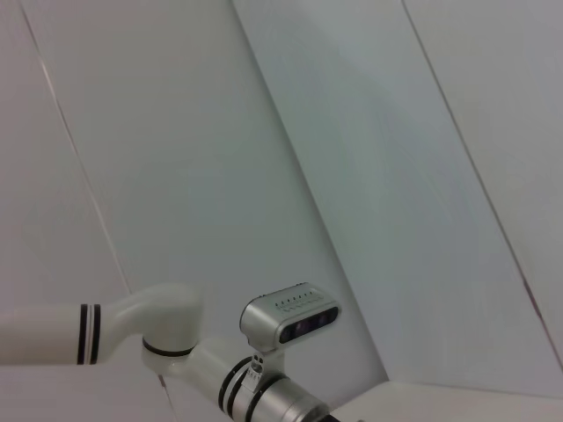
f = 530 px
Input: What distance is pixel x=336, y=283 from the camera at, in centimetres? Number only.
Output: 108.7
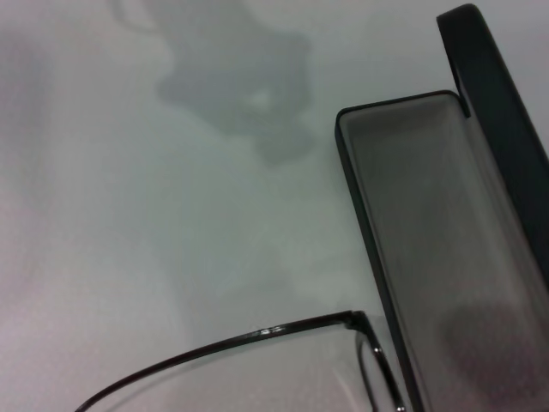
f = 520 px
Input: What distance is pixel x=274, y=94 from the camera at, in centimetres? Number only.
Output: 28.4
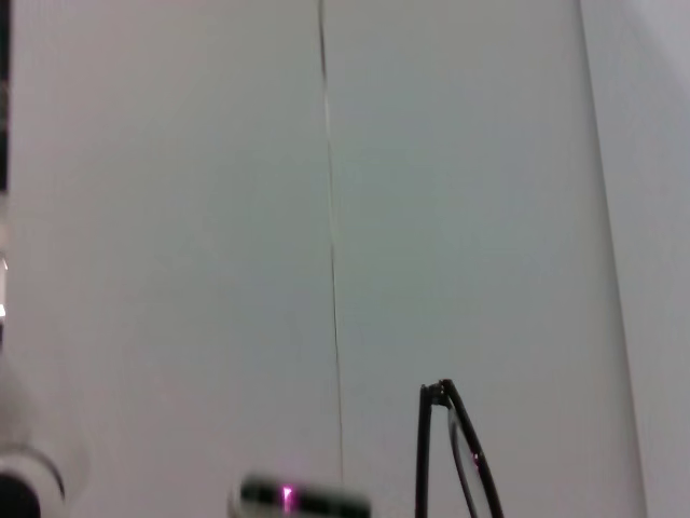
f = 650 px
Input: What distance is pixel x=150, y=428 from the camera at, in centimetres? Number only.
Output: 84.9
